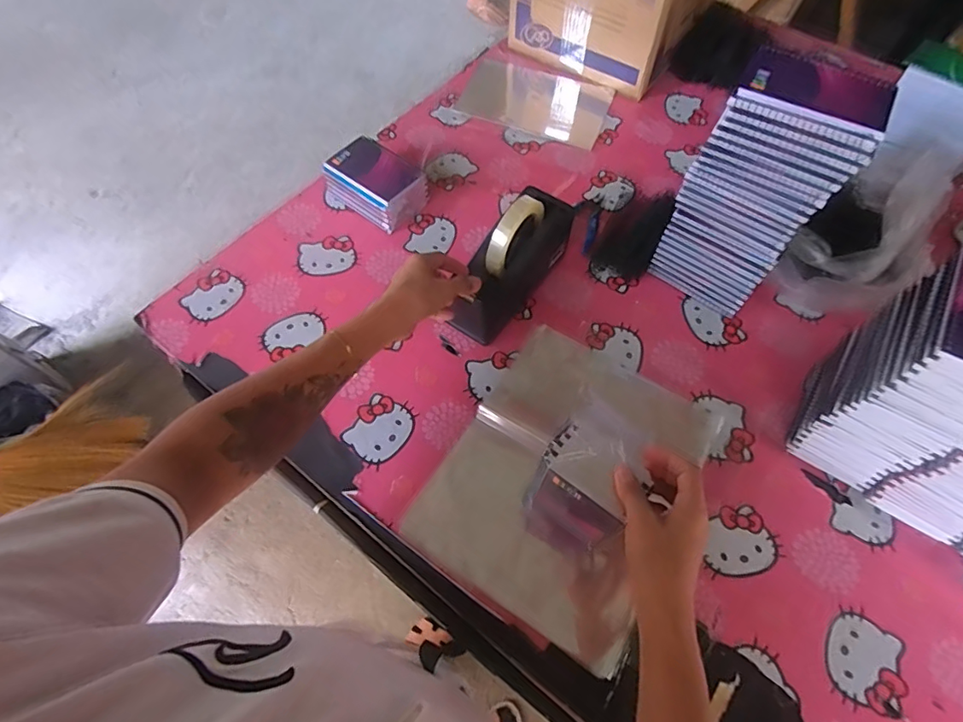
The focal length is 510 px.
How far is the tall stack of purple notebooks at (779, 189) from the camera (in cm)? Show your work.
Edge pixels: (841, 67), (701, 304)
Real size ~ 32.6 cm
Size in the image = sqrt((841 - 701)**2 + (304 - 67)**2) = 275 px
Distance = focal length * real size / size in the image = 510 * 32.6 / 275 = 60.5 cm
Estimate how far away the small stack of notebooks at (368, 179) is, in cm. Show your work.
Edge pixels: (330, 157), (419, 212)
Real size ~ 15.7 cm
Size in the image = sqrt((419 - 330)**2 + (212 - 157)**2) = 105 px
Distance = focal length * real size / size in the image = 510 * 15.7 / 105 = 76.3 cm
